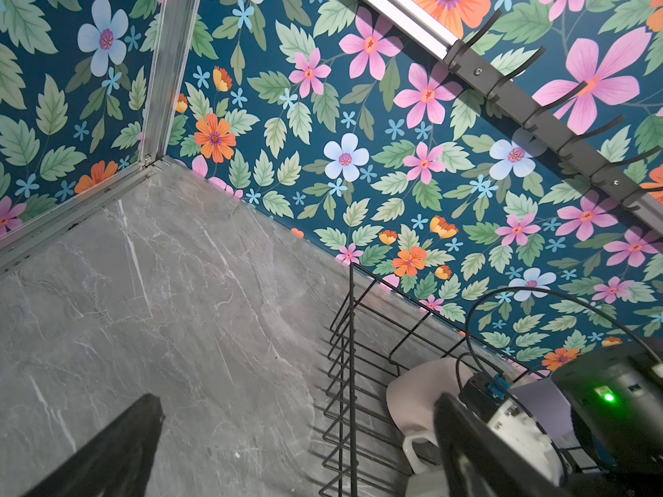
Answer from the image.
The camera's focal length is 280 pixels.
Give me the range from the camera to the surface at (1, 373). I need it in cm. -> 21.1
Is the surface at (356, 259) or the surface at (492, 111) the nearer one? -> surface at (492, 111)
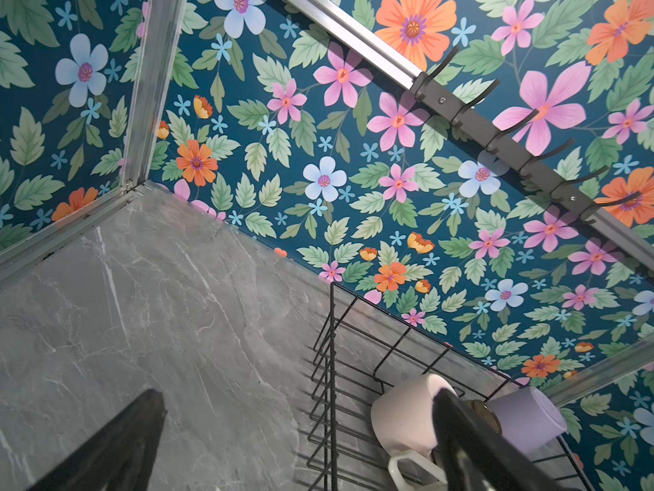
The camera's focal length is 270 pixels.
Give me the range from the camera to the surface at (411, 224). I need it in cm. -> 61.3
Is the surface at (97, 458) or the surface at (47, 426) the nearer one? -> surface at (97, 458)
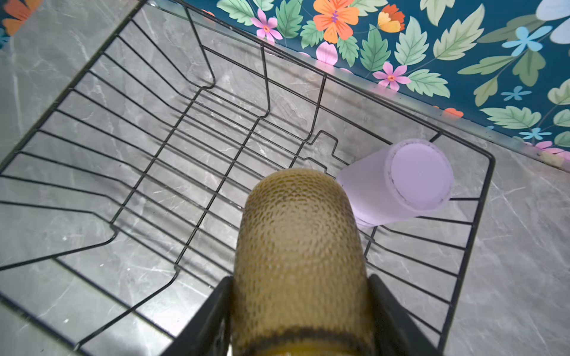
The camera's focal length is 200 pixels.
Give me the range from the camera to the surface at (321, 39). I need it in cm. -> 35.0
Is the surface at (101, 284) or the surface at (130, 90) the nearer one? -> surface at (101, 284)
